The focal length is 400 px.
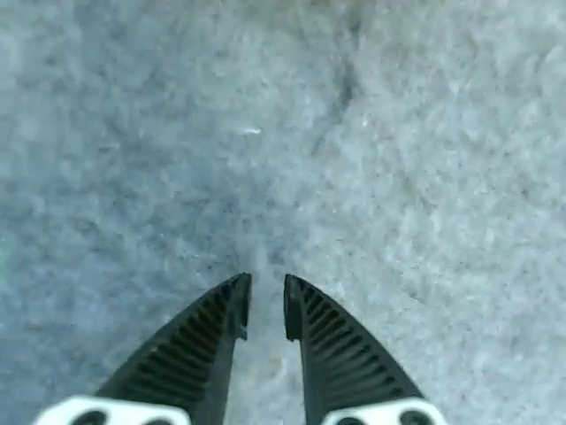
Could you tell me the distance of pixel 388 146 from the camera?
5.54 inches

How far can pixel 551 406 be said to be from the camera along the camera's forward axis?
14.6 cm

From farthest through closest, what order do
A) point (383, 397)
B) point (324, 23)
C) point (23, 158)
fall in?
point (324, 23) > point (23, 158) > point (383, 397)

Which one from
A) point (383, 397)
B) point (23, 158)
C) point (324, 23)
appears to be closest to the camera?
point (383, 397)

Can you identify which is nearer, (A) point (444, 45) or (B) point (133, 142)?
(B) point (133, 142)

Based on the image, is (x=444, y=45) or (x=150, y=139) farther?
(x=444, y=45)

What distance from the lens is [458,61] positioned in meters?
0.15

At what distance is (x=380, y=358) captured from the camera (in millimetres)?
91

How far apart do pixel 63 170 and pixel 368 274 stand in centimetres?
10.3

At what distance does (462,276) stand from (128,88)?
0.13 meters

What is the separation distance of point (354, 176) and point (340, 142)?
1.3 cm

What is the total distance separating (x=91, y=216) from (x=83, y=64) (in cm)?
4.8

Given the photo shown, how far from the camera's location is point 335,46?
140 millimetres

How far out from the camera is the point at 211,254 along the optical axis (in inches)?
5.03

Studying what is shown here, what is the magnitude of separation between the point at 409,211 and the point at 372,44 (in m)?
0.06

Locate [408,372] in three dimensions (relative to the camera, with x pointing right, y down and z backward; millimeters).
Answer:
(40, 55, -139)

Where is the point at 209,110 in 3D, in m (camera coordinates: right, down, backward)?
(-0.028, -0.034, -0.131)

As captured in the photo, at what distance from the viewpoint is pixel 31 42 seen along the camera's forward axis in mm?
123

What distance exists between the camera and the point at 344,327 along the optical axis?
0.332 feet

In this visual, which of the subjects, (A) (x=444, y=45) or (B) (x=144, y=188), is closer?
(B) (x=144, y=188)

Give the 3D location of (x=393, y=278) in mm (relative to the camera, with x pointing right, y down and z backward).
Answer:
(35, 23, -138)

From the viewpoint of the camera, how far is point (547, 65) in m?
0.15

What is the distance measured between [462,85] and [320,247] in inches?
3.16
